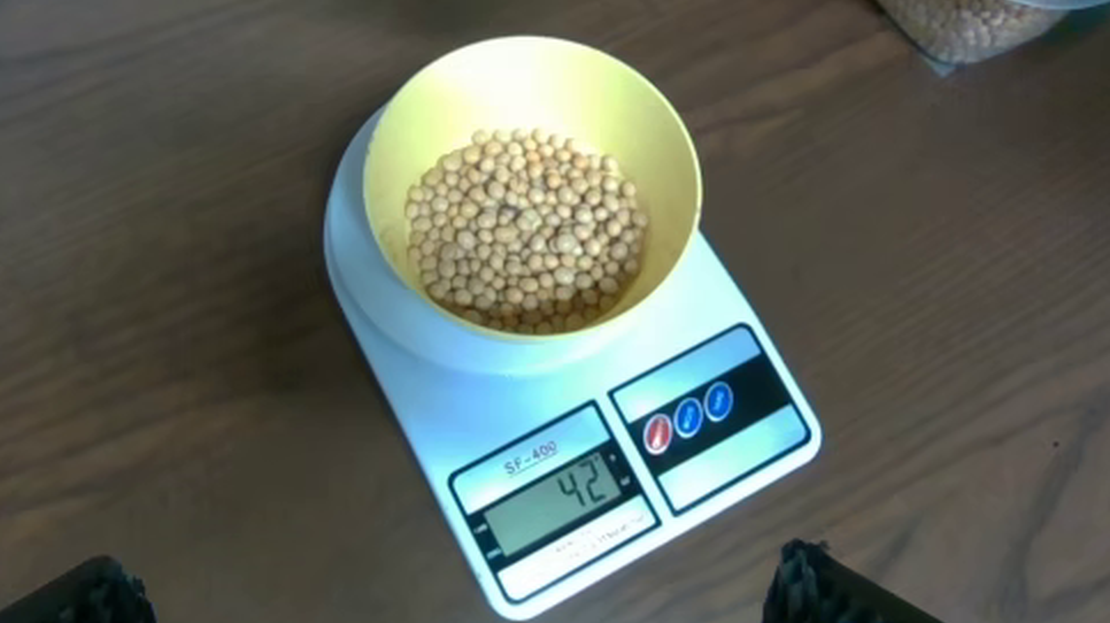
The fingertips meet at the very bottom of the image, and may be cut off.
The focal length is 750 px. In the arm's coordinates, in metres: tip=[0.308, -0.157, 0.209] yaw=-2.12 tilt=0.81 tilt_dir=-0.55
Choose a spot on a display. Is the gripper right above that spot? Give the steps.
Display: at (577, 488)
Going straight down, the gripper lands at: (453, 610)
Offset right in the picture ≈ 0.048 m
Offset up in the picture ≈ 0.046 m
Picture right, in the arm's axes = (cos(yaw), sin(yaw)) = (cos(-2.12), sin(-2.12)) = (-0.522, -0.853)
Picture up, in the arm's axes = (-sin(yaw), cos(yaw)) = (0.853, -0.522)
Move = offset right * picture right + offset up * picture up = 0.048 * (-0.522, -0.853) + 0.046 * (0.853, -0.522) = (0.014, -0.065) m
New position = tip + move = (0.308, -0.157) + (0.014, -0.065) = (0.322, -0.222) m
Length of the move = sqrt(0.014^2 + (-0.065)^2) = 0.066 m
Lined up (within 0.02 m)? 0.066 >= 0.02, so no
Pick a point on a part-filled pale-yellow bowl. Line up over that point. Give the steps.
Part-filled pale-yellow bowl: at (511, 83)
Going straight down, the gripper lands at: (453, 610)
Offset right in the picture ≈ 0.021 m
Offset up in the picture ≈ 0.195 m
Picture right, in the arm's axes = (cos(yaw), sin(yaw)) = (cos(-2.12), sin(-2.12)) = (-0.522, -0.853)
Picture up, in the arm's axes = (-sin(yaw), cos(yaw)) = (0.853, -0.522)
Move = offset right * picture right + offset up * picture up = 0.021 * (-0.522, -0.853) + 0.195 * (0.853, -0.522) = (0.155, -0.120) m
New position = tip + move = (0.308, -0.157) + (0.155, -0.120) = (0.463, -0.277) m
Length of the move = sqrt(0.155^2 + (-0.120)^2) = 0.196 m
Lined up before the move (within 0.02 m)? 0.196 >= 0.02, so no
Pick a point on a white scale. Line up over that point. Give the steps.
White scale: at (594, 440)
Going straight down, the gripper lands at: (453, 610)
Offset right in the picture ≈ 0.055 m
Offset up in the picture ≈ 0.064 m
Picture right, in the arm's axes = (cos(yaw), sin(yaw)) = (cos(-2.12), sin(-2.12)) = (-0.522, -0.853)
Picture up, in the arm's axes = (-sin(yaw), cos(yaw)) = (0.853, -0.522)
Move = offset right * picture right + offset up * picture up = 0.055 * (-0.522, -0.853) + 0.064 * (0.853, -0.522) = (0.026, -0.080) m
New position = tip + move = (0.308, -0.157) + (0.026, -0.080) = (0.334, -0.237) m
Length of the move = sqrt(0.026^2 + (-0.080)^2) = 0.084 m
Lined up before the move (within 0.02 m)? 0.084 >= 0.02, so no
